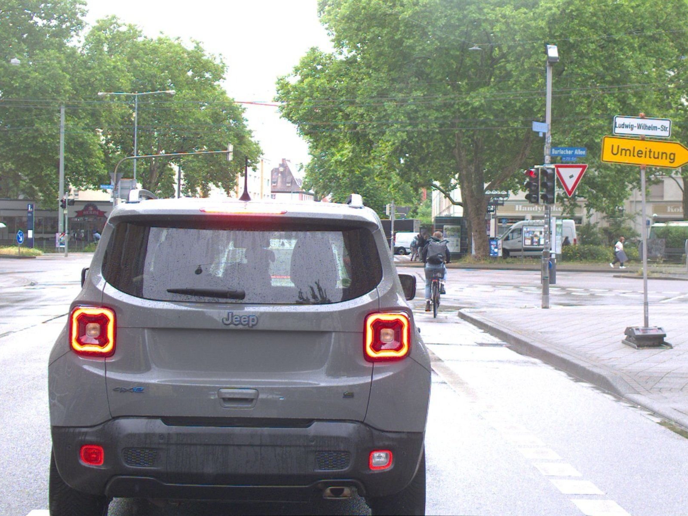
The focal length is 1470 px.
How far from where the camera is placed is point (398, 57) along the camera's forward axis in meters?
74.5

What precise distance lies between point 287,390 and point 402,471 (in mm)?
649

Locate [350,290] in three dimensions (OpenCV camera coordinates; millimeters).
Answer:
(28, 140, 6486)

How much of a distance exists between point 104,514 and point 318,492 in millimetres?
969

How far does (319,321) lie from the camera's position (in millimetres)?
6456

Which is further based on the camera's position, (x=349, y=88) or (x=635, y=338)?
(x=349, y=88)

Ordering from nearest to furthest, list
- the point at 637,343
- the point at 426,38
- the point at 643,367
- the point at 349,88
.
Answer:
the point at 643,367, the point at 637,343, the point at 426,38, the point at 349,88

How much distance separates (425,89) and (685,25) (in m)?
14.0

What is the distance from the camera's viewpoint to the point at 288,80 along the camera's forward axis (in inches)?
3118

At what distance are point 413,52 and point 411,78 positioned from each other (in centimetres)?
146

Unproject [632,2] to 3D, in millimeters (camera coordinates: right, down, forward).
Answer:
(14356, -12633, 73264)

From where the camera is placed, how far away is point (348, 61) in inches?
3089

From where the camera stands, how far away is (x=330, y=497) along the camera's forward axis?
651 cm

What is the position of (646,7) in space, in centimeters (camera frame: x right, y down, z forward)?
(1516, -1248, 7375)

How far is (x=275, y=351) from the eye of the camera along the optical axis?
6421 mm

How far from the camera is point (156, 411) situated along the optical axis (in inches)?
253

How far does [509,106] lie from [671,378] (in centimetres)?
5920

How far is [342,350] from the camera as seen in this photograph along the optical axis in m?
6.20

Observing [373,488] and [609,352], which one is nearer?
[373,488]

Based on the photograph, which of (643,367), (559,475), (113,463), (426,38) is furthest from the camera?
(426,38)

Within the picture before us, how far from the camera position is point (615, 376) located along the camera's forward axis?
50.8ft

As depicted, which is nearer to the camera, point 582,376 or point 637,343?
point 582,376

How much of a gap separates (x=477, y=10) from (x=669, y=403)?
61.7 meters
